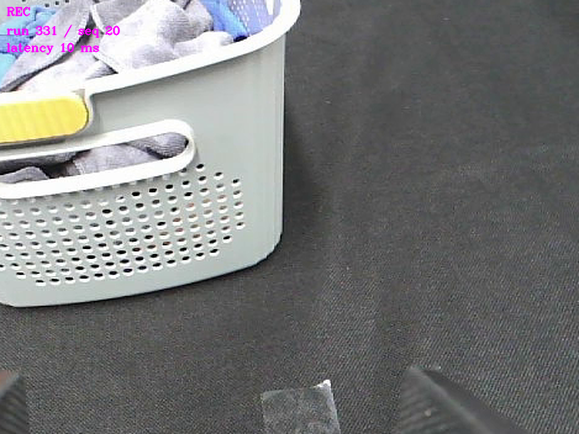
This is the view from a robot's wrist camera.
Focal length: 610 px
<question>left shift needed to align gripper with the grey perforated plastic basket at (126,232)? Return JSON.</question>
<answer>{"result": true}</answer>
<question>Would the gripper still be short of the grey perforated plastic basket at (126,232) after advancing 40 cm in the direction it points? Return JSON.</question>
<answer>{"result": false}</answer>
